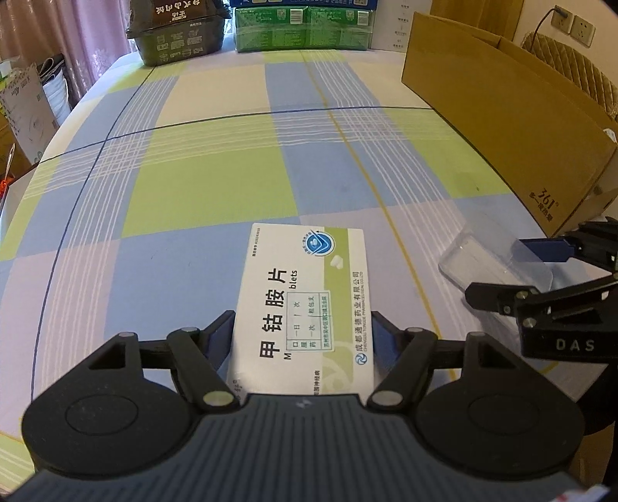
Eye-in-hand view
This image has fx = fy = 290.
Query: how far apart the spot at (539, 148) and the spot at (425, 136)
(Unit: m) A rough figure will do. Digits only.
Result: 0.14
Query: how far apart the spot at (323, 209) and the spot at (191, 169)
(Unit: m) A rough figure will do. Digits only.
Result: 0.13
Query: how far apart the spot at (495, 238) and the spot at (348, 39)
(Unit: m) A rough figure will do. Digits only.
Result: 0.47
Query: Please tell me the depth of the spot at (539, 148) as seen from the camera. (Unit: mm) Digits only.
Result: 199
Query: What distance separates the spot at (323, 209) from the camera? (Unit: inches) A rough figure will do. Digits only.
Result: 9
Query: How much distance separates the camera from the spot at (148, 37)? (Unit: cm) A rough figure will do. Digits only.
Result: 36
